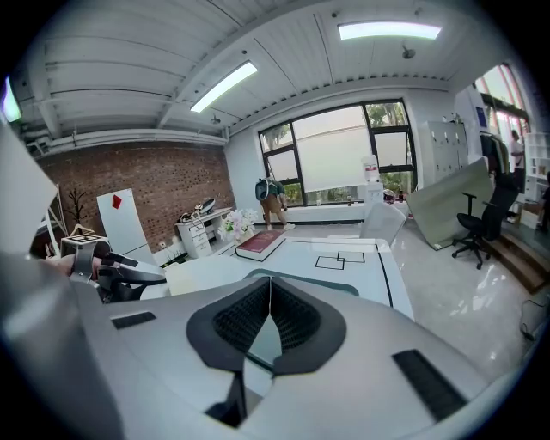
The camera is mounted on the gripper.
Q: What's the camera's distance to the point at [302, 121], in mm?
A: 2654 mm from the camera.
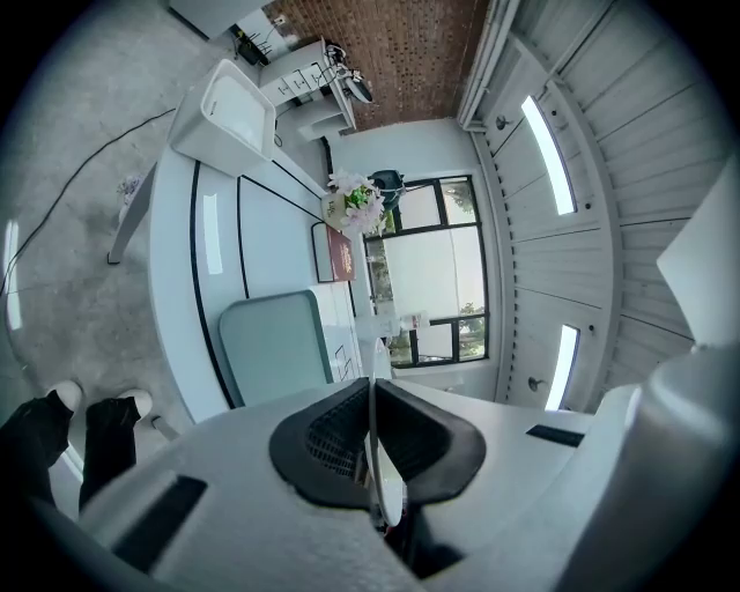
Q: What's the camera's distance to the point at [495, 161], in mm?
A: 2186 mm from the camera.
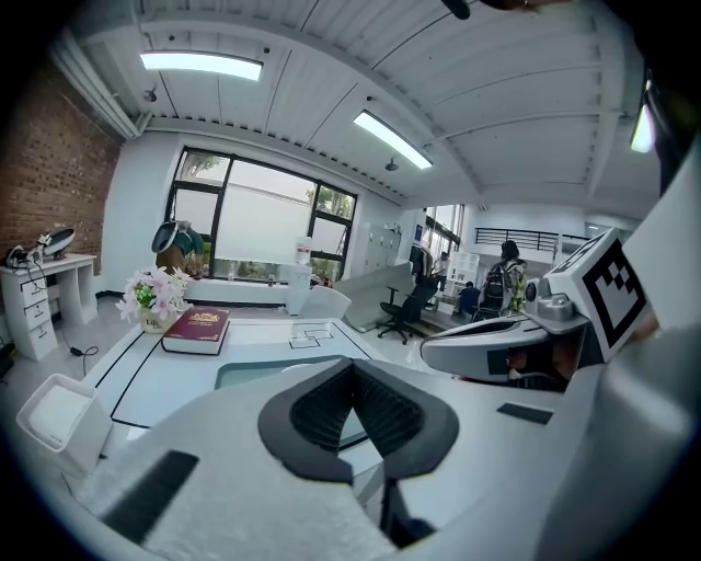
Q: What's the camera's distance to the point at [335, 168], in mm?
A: 2821 mm from the camera.
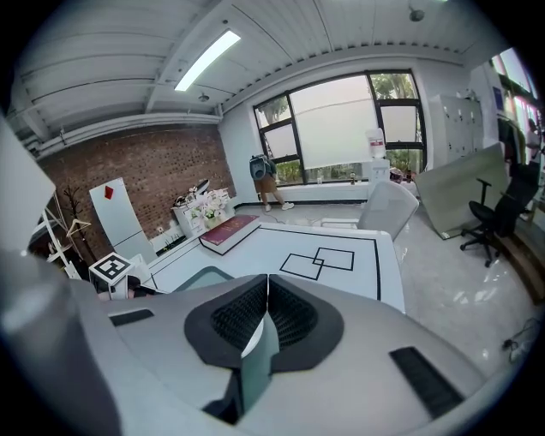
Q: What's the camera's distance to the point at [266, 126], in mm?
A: 2765 mm from the camera.
